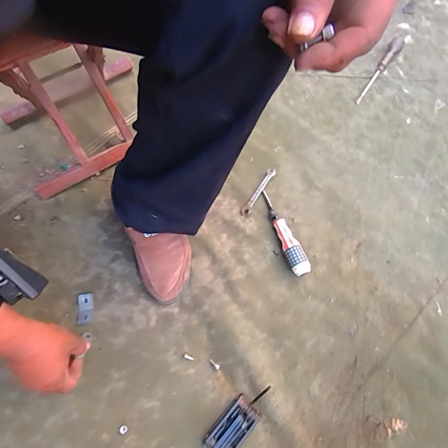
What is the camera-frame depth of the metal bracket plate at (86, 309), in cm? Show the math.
Edges: (85, 293), (85, 325)
Real size parallel to the image plane ≈ 5.7 cm
Size in the image = 325 − 293 = 32 px
Focal length ≈ 320 px
Distance from the camera = focal length × real size ÷ size in the image = 320 × 5.7 ÷ 32 = 57.0 cm
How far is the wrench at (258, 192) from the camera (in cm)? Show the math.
Edges: (273, 168), (242, 215)
Real size parallel to the image plane ≈ 11.5 cm
Size in the image = √((273 − 242)² + (215 − 168)²) = 56 px
Distance from the camera = focal length × real size ÷ size in the image = 320 × 11.5 ÷ 56 = 65.7 cm
